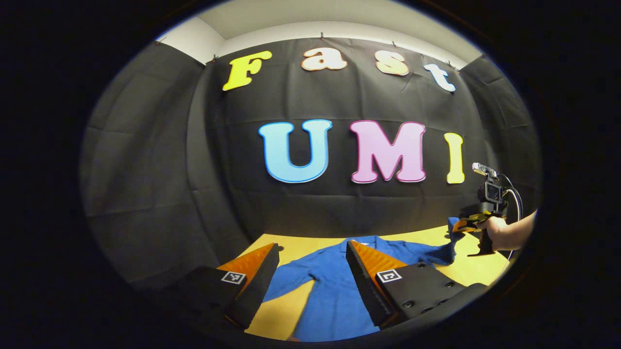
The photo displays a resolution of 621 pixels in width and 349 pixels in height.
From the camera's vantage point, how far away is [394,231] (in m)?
0.67

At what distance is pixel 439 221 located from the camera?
61.2cm

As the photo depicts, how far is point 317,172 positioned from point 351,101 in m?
0.41

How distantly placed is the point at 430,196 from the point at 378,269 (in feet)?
2.51

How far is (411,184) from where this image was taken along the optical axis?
61.5 cm

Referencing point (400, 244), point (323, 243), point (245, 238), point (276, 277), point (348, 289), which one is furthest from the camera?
point (245, 238)

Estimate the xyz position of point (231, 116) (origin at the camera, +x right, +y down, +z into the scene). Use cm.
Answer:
(-42.8, -38.1, 70.1)

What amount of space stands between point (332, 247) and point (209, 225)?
0.69 metres

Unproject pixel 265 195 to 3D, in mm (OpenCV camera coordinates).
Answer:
(-225, 94, 738)

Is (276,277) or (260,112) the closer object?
(276,277)

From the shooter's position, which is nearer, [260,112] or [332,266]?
[332,266]

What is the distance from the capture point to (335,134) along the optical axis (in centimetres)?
64.6

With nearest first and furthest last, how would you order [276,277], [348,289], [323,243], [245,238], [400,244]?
[348,289], [276,277], [400,244], [323,243], [245,238]

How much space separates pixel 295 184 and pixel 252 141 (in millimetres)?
322

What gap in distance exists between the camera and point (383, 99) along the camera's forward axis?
582 mm

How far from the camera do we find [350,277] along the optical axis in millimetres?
391

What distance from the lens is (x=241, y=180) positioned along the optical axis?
29.29 inches

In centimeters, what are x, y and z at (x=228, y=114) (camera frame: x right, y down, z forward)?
(-45.5, -40.0, 70.2)

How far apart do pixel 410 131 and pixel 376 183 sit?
1.080 ft

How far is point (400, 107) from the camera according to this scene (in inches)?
22.49

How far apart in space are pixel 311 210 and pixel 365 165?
0.34 metres

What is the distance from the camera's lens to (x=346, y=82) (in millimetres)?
598

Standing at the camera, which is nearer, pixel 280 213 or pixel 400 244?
pixel 400 244
